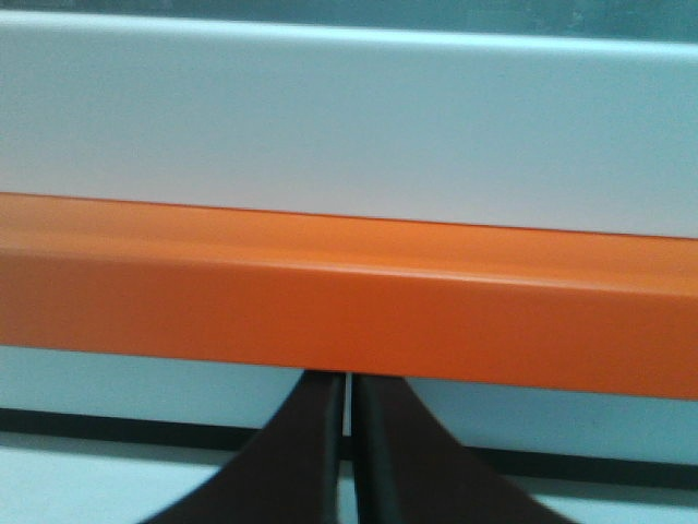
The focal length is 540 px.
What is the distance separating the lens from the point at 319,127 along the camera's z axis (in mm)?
106

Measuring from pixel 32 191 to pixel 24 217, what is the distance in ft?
0.046

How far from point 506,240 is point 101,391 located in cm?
11.8

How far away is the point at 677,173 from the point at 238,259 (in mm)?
84

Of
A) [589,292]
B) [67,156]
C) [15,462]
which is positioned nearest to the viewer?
[589,292]

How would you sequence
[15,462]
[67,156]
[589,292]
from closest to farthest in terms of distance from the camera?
[589,292] → [67,156] → [15,462]

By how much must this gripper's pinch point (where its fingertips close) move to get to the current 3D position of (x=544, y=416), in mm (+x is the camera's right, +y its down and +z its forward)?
(53, 17, 29)

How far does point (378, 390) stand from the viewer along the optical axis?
0.311ft

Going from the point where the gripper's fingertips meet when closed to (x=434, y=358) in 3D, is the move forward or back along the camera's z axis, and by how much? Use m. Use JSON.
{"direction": "back", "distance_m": 0.023}

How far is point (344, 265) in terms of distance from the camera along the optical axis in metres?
0.095

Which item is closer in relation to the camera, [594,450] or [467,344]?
[467,344]

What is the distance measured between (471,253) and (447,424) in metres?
0.057

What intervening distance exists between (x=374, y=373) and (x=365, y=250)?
2.3cm

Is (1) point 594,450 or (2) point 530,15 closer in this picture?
(2) point 530,15

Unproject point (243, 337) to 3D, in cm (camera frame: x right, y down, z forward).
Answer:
(-2.0, 1.7, 9.9)

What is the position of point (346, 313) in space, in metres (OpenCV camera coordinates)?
(-0.001, 0.012, 0.096)

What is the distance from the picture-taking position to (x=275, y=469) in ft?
0.226

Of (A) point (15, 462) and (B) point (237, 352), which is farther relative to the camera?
(A) point (15, 462)

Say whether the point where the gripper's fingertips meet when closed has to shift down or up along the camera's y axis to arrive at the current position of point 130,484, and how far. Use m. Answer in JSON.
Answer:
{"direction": "down", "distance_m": 0.036}

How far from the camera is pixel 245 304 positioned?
9.8 centimetres

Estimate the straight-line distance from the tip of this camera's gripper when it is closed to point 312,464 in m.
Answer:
0.050

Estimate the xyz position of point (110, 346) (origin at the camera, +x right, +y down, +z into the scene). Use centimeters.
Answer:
(-4.6, 1.9, 10.2)

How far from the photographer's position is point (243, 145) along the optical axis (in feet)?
0.360

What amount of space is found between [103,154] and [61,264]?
0.028m

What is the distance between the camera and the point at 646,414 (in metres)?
0.145

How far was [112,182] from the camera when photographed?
117 mm

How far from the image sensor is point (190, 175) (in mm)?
114
